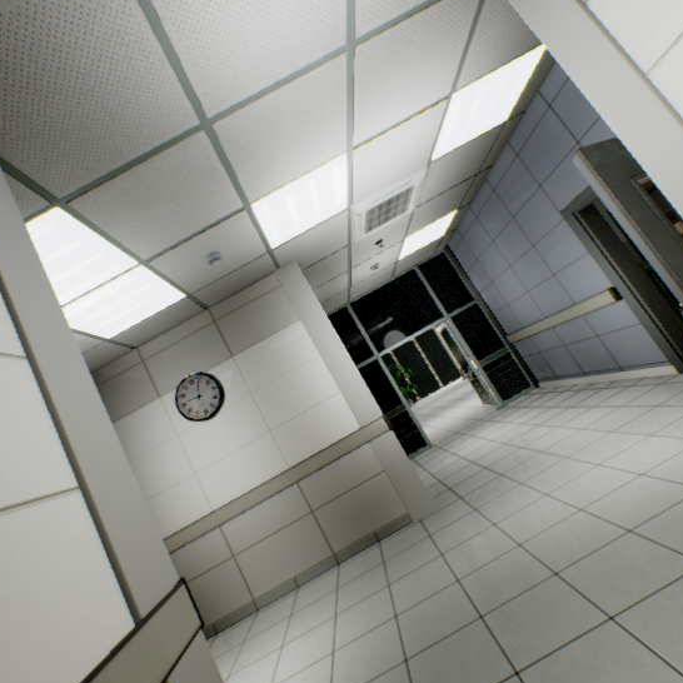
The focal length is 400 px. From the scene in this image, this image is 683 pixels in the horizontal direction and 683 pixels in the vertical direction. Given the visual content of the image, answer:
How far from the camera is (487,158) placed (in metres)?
5.24

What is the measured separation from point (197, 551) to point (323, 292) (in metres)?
4.15

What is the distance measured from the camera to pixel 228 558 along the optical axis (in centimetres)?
440

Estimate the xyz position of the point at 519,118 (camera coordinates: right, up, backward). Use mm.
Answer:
(2006, 2533, -4650)

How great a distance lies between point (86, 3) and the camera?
1536 millimetres

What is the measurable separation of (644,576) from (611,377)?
4256 millimetres

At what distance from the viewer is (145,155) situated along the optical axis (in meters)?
2.35

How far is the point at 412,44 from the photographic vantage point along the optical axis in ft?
8.88

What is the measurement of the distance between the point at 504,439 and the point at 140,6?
5.76 metres

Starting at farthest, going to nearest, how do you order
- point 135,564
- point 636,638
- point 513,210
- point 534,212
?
point 513,210, point 534,212, point 636,638, point 135,564

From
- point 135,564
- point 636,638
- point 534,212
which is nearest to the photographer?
point 135,564

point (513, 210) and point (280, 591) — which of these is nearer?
point (280, 591)

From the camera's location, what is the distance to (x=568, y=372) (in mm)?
6595

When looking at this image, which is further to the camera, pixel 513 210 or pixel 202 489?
pixel 513 210

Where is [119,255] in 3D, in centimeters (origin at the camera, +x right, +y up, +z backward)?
(-174, 67, -304)

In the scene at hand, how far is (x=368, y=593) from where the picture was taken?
3.36 metres

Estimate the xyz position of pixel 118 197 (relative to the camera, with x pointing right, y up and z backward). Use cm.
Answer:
(-145, 93, -250)

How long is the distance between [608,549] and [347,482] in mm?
2623

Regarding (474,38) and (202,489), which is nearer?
(474,38)

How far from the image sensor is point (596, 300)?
5.07 metres

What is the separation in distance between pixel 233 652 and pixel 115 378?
3.18 metres

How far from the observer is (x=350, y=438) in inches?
179

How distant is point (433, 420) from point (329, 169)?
8759 millimetres
